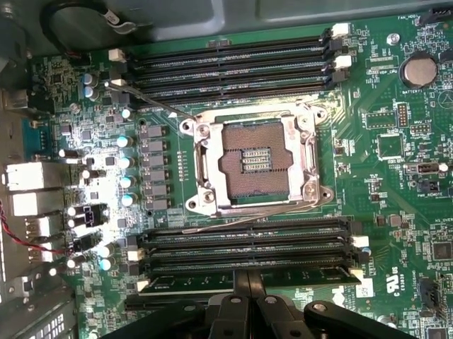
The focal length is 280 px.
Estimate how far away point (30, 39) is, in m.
0.182
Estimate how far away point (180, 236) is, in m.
0.201
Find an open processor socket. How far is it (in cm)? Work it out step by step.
Pixel: (255, 159)
Endpoints: (194, 164), (316, 155)
Apparent size = √((316 - 194)² + (164 - 155)²) = 122 px
Physical size ≈ 8.4 cm
Distance from the camera = focal length × physical size / apparent size = 280 × 8.4 / 122 = 19.3 cm
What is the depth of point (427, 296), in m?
0.187
